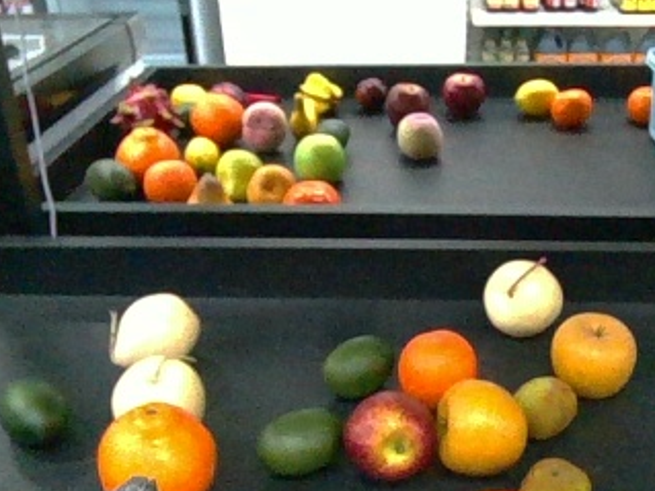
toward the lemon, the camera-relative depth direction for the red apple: farther
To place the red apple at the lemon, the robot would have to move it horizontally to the right in the image.
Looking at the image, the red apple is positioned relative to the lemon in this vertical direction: down.
